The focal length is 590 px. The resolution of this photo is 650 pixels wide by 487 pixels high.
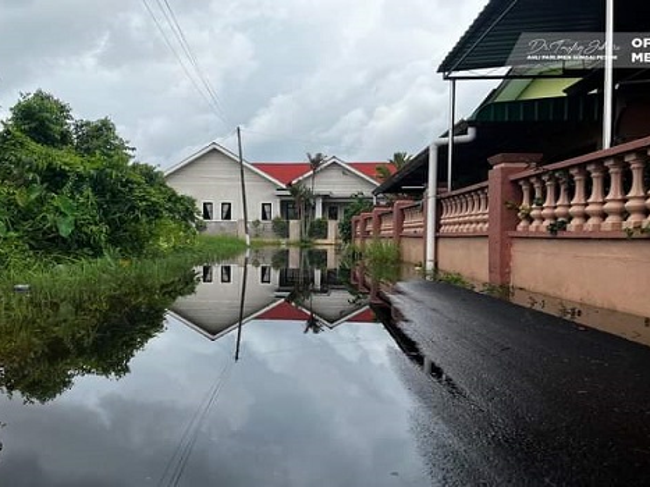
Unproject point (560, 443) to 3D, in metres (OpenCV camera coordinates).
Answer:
(1.08, 0.92, 2.77)

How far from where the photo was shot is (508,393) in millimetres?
3575

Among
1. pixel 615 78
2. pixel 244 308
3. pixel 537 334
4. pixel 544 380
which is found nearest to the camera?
pixel 544 380

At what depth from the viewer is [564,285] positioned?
701 centimetres

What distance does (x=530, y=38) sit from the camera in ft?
37.4

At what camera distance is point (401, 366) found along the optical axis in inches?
178

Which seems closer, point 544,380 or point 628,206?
point 544,380

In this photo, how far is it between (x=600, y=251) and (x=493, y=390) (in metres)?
3.25

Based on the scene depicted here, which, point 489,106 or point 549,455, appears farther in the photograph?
point 489,106

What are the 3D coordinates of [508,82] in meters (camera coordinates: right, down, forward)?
(5.69, -5.00, 18.63)

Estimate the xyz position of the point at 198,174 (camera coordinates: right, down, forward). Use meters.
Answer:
(-9.68, -5.26, 44.40)

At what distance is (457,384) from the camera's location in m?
3.83

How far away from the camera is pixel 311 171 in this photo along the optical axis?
45.3m

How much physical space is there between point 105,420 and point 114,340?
231cm

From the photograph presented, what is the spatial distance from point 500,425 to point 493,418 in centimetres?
11

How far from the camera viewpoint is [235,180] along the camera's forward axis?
44.6 meters

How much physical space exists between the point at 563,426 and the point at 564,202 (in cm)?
475

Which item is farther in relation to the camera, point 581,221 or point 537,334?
point 581,221

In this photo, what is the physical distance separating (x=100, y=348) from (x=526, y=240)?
18.6 feet

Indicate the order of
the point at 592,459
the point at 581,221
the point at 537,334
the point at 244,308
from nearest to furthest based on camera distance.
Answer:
the point at 592,459 → the point at 537,334 → the point at 581,221 → the point at 244,308

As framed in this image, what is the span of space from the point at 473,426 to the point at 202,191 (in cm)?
4291

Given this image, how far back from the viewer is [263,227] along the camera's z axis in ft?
142

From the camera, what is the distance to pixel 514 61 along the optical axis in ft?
40.8
